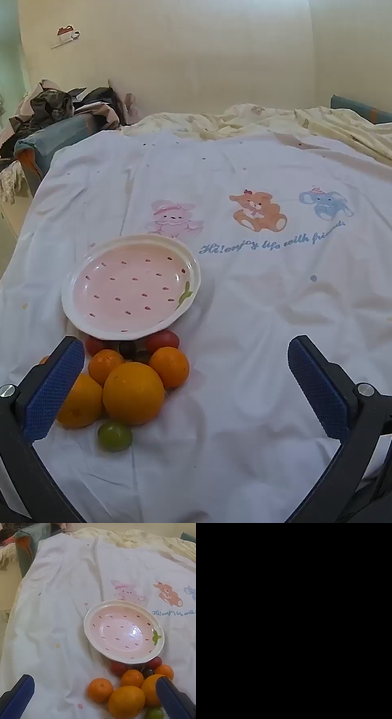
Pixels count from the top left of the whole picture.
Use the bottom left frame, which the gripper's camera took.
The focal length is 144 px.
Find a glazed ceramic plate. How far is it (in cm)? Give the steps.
Pixel: (124, 631)
Endpoints: (87, 612), (160, 652)
Size in the image = sqrt((160 - 87)^2 + (652 - 612)^2) = 83 px
Actual size: about 19.9 cm
Depth = focal length * actual size / size in the image = 144 * 19.9 / 83 = 34.5 cm
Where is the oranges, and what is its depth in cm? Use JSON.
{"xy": [126, 703], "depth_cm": 19.7}
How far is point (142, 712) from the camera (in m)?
0.217
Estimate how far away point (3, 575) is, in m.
0.694
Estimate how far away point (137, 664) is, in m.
0.288
